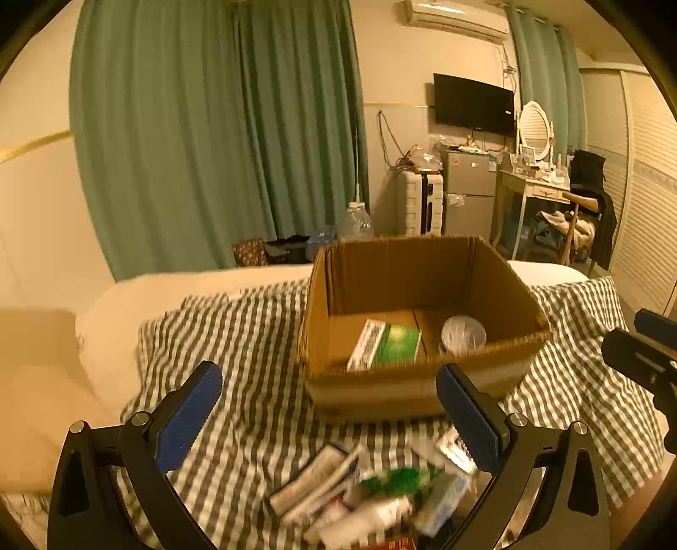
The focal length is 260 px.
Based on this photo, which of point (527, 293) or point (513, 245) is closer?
point (527, 293)

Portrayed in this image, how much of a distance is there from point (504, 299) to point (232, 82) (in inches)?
83.96

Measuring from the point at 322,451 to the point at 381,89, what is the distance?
2.17 m

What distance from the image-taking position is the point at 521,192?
1.41 meters

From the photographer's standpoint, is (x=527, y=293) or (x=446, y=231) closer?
(x=527, y=293)

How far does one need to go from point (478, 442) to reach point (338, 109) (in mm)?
2169

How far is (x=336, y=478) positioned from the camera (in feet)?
0.80

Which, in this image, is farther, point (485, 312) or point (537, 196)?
point (537, 196)

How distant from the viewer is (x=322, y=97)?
5.318 feet

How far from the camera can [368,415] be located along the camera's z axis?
262 mm

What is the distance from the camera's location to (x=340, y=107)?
165.3 centimetres

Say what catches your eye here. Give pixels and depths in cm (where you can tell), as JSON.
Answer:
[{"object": "pillow", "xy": [39, 398]}, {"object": "green-and-white medicine box", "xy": [383, 345], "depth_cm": 31.2}, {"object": "open cardboard box", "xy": [405, 393], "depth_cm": 23.4}]

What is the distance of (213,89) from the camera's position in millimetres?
1182

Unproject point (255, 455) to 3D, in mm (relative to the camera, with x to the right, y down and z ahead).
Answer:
(-90, 208, 270)

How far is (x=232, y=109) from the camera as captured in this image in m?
1.49

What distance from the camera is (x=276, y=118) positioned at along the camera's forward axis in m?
1.75

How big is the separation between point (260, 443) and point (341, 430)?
0.349 ft

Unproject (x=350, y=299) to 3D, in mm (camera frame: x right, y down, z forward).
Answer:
(39, 17, 452)
